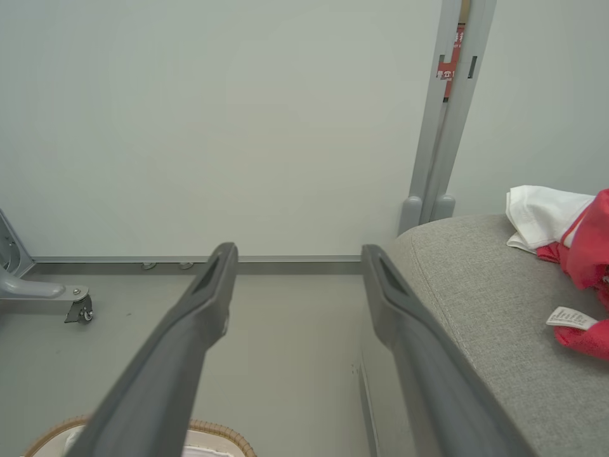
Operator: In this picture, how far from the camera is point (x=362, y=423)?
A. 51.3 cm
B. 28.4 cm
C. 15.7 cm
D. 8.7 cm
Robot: A
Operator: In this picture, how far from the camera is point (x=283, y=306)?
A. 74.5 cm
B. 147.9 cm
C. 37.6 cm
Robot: A
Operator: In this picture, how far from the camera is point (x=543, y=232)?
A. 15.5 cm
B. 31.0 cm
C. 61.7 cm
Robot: B
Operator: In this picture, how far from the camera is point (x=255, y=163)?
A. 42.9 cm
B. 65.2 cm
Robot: B
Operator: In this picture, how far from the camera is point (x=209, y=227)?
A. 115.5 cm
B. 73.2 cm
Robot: B
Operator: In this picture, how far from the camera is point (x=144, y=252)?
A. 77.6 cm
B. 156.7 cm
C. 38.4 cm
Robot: A
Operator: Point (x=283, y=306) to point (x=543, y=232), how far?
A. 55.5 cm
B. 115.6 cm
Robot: A
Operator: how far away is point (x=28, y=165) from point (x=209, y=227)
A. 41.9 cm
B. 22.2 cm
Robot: A
